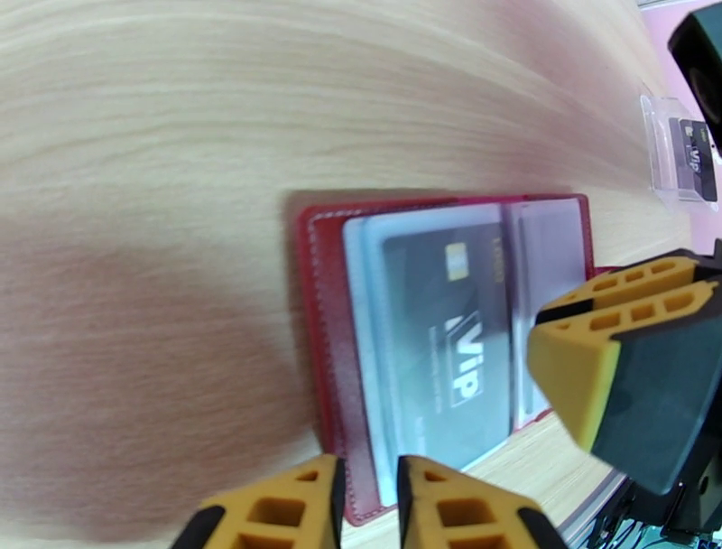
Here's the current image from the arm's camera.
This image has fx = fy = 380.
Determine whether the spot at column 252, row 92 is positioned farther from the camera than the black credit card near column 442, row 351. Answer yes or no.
no
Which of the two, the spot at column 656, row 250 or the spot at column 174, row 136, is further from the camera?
the spot at column 656, row 250
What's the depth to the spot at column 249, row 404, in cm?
9.6 centimeters
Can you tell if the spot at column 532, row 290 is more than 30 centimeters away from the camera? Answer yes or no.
no
